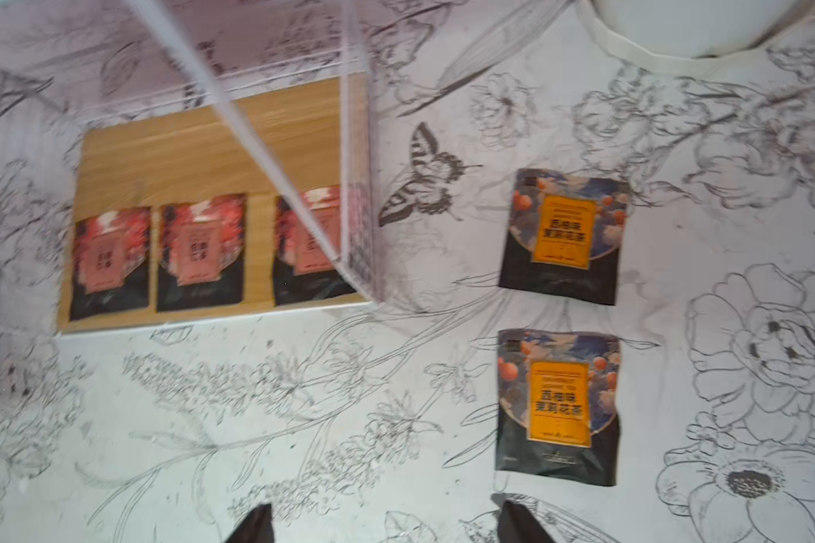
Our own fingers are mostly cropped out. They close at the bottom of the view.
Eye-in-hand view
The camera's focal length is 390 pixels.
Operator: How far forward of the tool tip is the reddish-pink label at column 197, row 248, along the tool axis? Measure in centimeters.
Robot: 24.8 cm more.
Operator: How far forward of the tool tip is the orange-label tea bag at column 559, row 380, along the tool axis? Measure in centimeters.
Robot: 15.0 cm more.
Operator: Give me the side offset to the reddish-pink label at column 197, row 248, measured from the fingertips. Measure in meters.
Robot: 0.160 m to the left or so.
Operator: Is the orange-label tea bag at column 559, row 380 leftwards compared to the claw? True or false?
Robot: False.
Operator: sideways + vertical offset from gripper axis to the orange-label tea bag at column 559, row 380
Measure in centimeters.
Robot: Go 11.4 cm to the right and 6.8 cm down.
